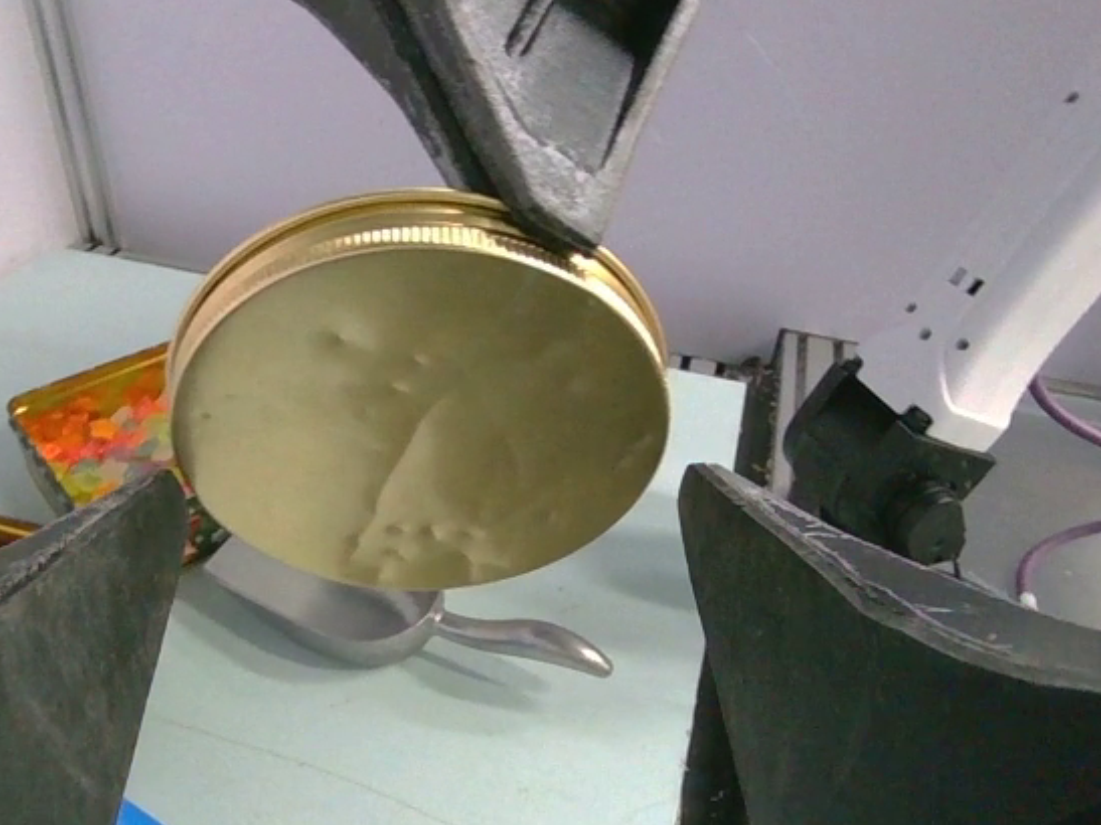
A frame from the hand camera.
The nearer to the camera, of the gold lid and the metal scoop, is the gold lid.
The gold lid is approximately 7.6 centimetres in width.
